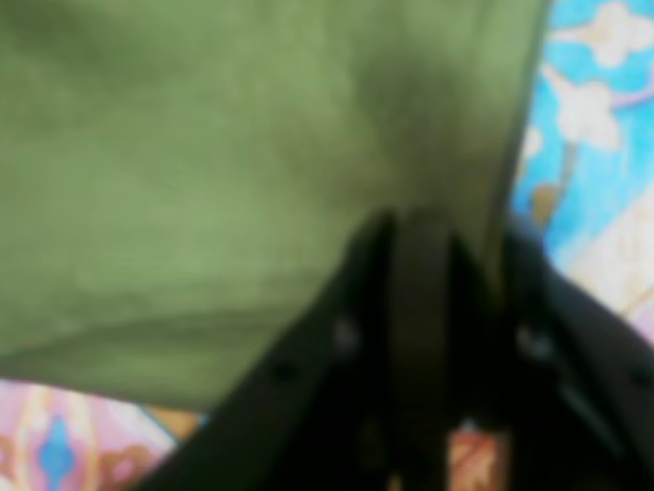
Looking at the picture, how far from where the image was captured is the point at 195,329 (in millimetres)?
177

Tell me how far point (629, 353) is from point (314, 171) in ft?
0.320

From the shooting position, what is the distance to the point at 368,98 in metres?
0.161

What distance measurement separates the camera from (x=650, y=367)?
7.9 centimetres

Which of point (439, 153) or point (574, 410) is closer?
point (574, 410)

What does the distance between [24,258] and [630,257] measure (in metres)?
0.142

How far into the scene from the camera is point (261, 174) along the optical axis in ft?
0.563

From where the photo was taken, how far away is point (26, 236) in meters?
0.191

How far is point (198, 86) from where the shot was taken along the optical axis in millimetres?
176

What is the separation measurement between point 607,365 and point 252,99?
4.47 inches

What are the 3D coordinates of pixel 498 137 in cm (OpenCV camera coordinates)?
(3.7, -2.3, 15.4)

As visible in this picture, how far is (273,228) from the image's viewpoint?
17.1 cm

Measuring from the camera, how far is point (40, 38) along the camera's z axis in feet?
0.613

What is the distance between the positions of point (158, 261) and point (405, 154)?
0.209 feet

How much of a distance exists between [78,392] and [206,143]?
0.233ft

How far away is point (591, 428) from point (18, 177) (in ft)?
0.520

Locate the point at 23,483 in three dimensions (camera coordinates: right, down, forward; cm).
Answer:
(-8.3, 6.7, 21.7)

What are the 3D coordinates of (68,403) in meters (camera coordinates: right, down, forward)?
(-0.064, 0.041, 0.198)

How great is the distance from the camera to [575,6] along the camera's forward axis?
156 millimetres
